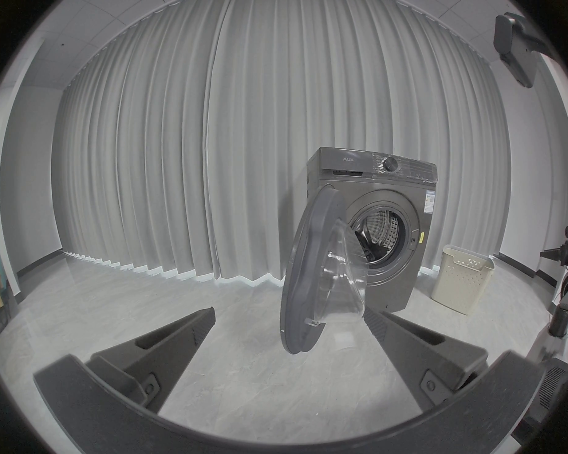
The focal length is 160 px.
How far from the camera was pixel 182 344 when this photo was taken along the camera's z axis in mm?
60

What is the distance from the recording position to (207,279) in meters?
1.155

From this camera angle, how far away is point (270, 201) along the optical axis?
3.304ft

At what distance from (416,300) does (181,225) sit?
1.771m

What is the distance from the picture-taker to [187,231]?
110.0cm

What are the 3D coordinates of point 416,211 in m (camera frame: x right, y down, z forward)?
(0.607, -0.075, 0.603)

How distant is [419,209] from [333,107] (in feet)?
2.669

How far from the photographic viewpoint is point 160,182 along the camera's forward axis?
3.275 ft

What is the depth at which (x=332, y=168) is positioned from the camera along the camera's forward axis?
560 mm

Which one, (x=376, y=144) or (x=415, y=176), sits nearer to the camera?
(x=415, y=176)

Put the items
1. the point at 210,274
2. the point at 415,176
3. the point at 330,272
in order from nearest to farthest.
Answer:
the point at 330,272 → the point at 415,176 → the point at 210,274

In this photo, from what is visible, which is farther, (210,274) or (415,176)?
(210,274)

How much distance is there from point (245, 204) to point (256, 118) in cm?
55.2

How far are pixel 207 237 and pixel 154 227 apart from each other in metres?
0.486

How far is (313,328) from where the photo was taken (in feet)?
1.010

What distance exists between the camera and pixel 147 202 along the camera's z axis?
1036 mm

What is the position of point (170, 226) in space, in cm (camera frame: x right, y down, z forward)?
(-85.5, -0.4, 105.4)

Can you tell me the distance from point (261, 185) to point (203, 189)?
407 mm

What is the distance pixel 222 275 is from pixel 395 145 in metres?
1.550

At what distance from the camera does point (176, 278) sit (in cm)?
114.9

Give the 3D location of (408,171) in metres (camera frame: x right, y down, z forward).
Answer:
(0.526, -0.240, 0.551)

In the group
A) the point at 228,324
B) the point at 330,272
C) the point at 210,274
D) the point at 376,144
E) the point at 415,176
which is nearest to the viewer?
the point at 330,272

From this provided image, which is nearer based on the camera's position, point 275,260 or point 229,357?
point 229,357
